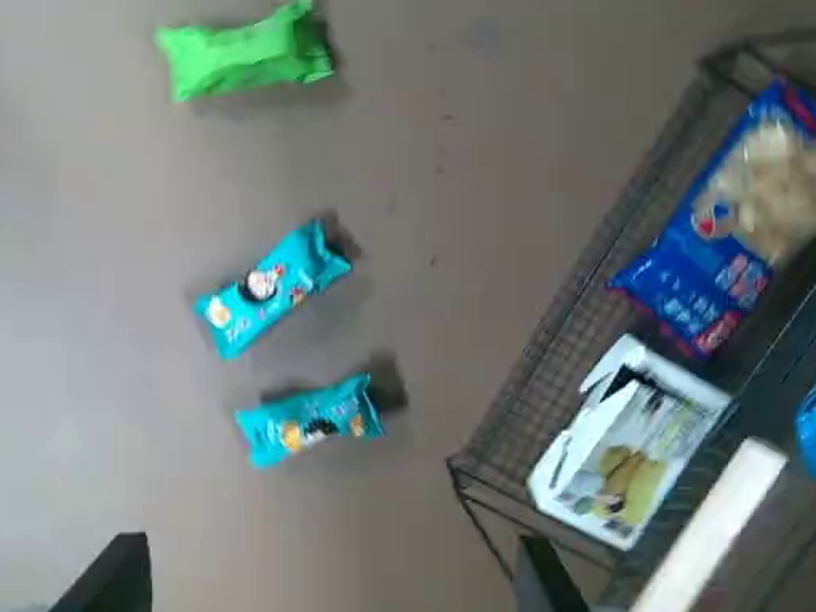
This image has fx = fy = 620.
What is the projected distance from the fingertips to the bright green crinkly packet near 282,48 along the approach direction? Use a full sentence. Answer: Looking down the gripper's axis, the fingertips are behind the bright green crinkly packet near 282,48 by 33 centimeters.
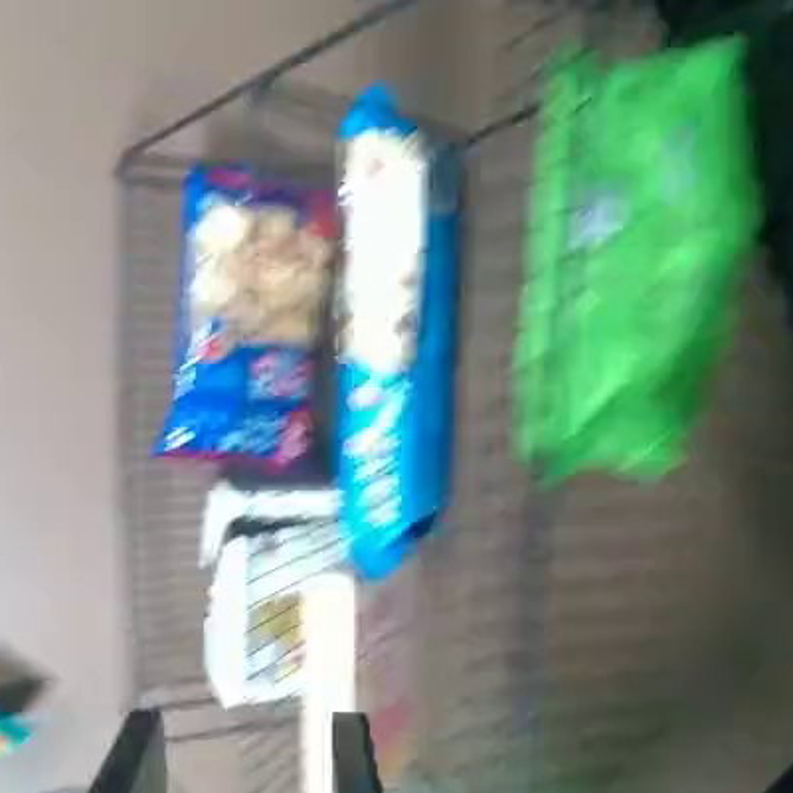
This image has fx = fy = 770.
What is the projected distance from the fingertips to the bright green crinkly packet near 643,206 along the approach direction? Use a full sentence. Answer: Looking down the gripper's axis, the fingertips are behind the bright green crinkly packet near 643,206 by 6 centimeters.
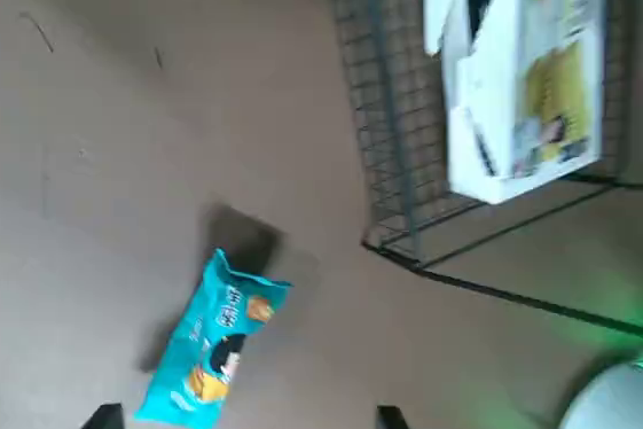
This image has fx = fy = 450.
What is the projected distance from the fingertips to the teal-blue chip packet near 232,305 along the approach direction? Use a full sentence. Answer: Looking down the gripper's axis, the fingertips are behind the teal-blue chip packet near 232,305 by 10 centimeters.
